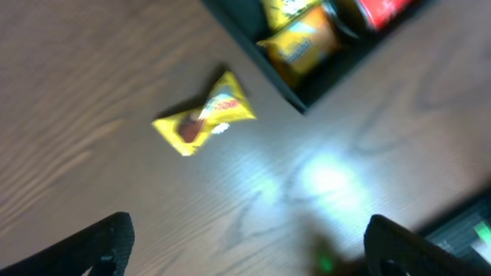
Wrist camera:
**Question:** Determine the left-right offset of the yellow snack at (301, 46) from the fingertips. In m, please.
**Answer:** Right 0.055 meters.

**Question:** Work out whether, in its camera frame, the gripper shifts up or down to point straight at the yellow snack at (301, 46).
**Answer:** Up.

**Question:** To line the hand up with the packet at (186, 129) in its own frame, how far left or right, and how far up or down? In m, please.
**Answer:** Left 0.065 meters / down 0.039 meters.

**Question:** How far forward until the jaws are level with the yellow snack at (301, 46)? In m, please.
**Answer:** Roughly 0.197 meters.

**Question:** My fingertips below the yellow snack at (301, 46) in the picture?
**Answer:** Yes.

